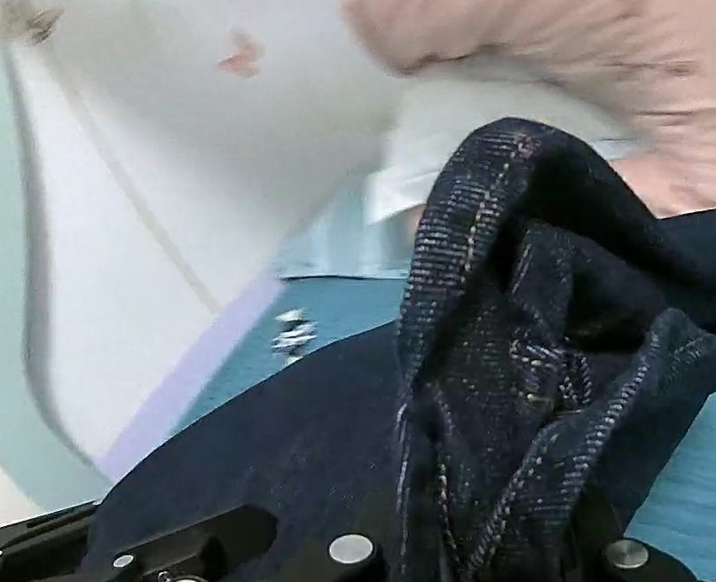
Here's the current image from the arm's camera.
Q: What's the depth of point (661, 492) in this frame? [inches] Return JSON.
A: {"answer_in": 13.0}
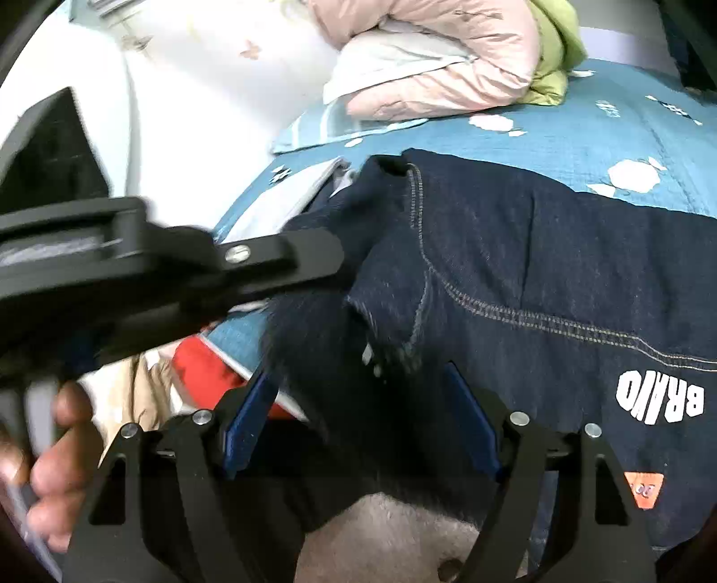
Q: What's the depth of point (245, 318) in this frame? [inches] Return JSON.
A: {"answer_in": 13.5}
